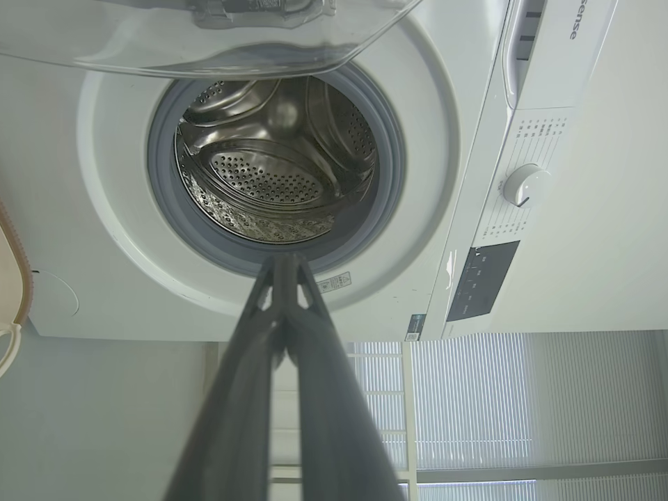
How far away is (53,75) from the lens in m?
0.348

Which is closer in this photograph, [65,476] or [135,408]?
[65,476]

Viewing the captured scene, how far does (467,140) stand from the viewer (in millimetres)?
439

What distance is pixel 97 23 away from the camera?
1.073 feet

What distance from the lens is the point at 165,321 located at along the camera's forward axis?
575 mm

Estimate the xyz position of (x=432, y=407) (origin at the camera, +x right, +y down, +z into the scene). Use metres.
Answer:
(0.508, 0.823, 1.868)

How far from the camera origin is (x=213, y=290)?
1.849ft

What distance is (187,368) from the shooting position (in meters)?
1.520

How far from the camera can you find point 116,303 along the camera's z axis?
1.794 feet

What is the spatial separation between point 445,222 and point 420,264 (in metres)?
0.076

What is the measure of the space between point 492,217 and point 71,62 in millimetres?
572

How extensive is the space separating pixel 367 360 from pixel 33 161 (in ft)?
6.099

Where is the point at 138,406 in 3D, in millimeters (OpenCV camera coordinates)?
(-629, 504, 1046)

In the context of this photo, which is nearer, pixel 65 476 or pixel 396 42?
pixel 396 42

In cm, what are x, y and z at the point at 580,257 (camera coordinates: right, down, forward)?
(41.3, 1.1, 61.1)

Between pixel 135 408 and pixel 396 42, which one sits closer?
pixel 396 42

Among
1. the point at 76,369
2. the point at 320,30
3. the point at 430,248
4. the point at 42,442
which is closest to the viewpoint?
the point at 320,30

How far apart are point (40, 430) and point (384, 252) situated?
2.514ft

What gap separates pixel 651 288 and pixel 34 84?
103.1cm

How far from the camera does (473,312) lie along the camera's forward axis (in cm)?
63.3

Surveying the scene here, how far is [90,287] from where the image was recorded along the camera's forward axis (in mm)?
526

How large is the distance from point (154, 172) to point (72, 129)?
107 mm

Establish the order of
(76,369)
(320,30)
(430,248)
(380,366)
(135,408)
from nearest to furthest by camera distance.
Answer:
(320,30) → (430,248) → (76,369) → (135,408) → (380,366)
